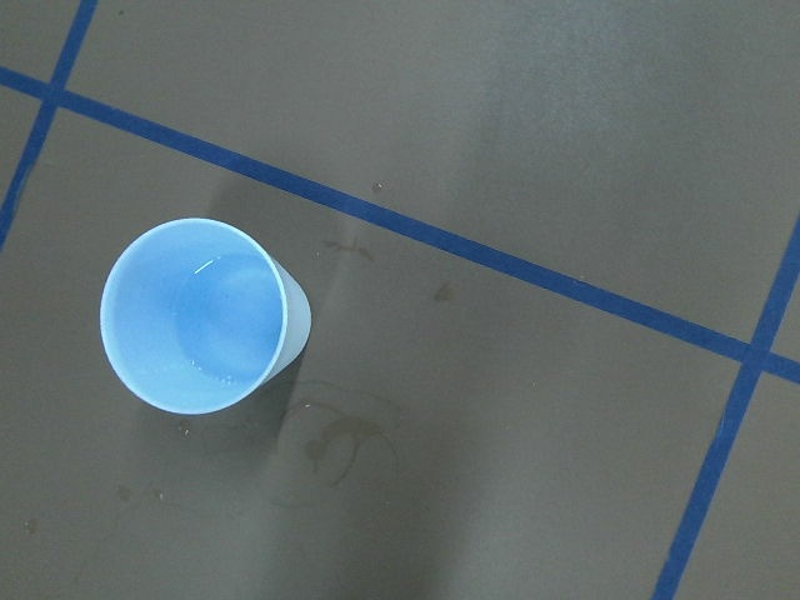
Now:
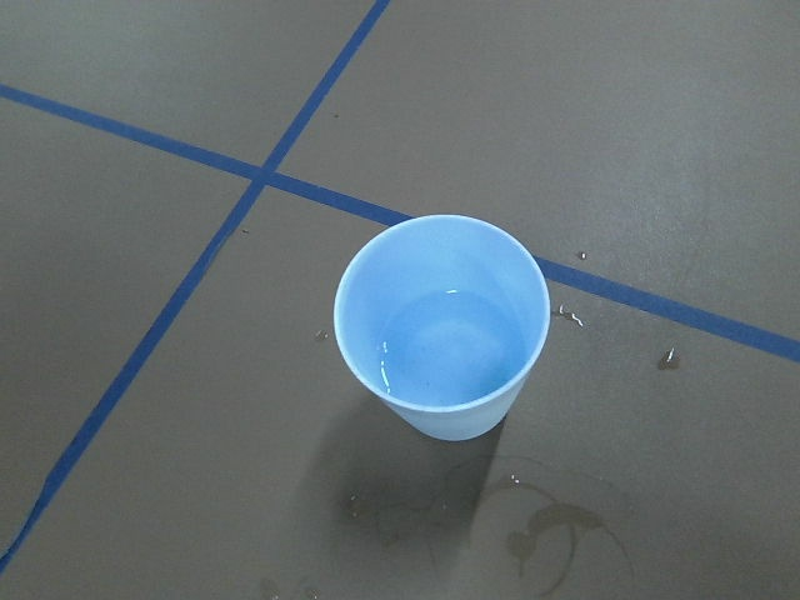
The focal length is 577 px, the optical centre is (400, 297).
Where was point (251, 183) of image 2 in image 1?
[42, 104]
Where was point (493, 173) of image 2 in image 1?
[292, 89]
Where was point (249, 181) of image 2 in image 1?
[39, 102]
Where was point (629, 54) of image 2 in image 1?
out of view
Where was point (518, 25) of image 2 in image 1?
out of view
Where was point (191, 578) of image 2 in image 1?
[61, 490]
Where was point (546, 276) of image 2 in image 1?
[342, 210]
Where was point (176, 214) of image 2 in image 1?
out of view
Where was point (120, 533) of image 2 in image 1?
out of view
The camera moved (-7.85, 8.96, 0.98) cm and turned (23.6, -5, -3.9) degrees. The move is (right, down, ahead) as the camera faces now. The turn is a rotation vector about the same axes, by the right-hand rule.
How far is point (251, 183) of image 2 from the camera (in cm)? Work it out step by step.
Same point in image 1: (42, 104)
Lens distortion: small
Corrected for the turn = (42, 104) rotated by (-23.6, 5, 3.9) degrees = (130, 332)
Disparity in y = 332 - 183 = 149 px
Pixels from centre = 332 - 297 = 35 px
Depth = (focal length * move down - pixels from centre * move ahead) / disparity = (577 * 8.96 - 35 * 0.98) / 149 = (5169.92 - 34.3) / 149 = 5135.62 / 149 = 34.5 cm
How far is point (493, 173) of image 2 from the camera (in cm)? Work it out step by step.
Same point in image 1: (292, 89)
Lens distortion: small
Corrected for the turn = (292, 89) rotated by (-23.6, 5, 3.9) degrees = (354, 331)
Disparity in y = 331 - 173 = 158 px
Pixels from centre = 331 - 297 = 34 px
Depth = (focal length * move down - pixels from centre * move ahead) / disparity = (577 * 8.96 - 34 * 0.98) / 158 = (5169.92 - 33.32) / 158 = 5136.6 / 158 = 32.5 cm
